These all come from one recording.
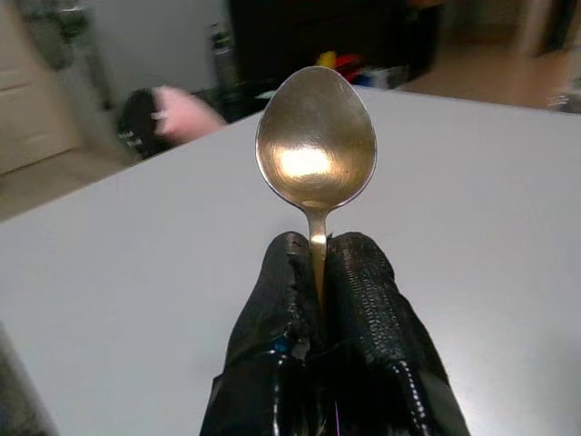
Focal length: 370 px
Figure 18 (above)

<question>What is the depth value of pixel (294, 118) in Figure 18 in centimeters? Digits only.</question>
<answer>12.4</answer>
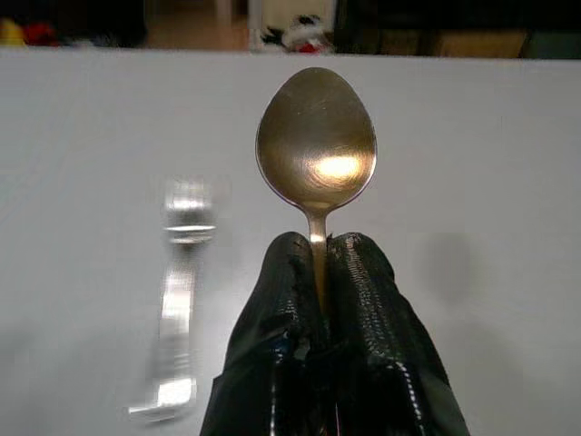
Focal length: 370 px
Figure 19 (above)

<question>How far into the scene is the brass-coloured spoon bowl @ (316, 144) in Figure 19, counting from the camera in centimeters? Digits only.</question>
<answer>12.5</answer>
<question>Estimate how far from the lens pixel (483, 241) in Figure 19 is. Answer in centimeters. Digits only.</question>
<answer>28.1</answer>
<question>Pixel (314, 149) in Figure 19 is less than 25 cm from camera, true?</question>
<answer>yes</answer>
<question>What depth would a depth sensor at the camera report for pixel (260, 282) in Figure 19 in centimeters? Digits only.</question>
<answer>7.8</answer>
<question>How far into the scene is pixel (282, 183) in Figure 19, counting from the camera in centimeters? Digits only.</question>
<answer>12.2</answer>
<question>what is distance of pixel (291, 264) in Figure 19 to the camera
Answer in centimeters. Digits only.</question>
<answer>7.9</answer>
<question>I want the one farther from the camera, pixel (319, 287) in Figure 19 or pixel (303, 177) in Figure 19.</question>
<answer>pixel (303, 177) in Figure 19</answer>
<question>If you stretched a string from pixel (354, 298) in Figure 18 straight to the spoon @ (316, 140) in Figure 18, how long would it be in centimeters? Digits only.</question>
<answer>6.7</answer>
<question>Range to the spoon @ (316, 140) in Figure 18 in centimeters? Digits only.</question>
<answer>12.3</answer>
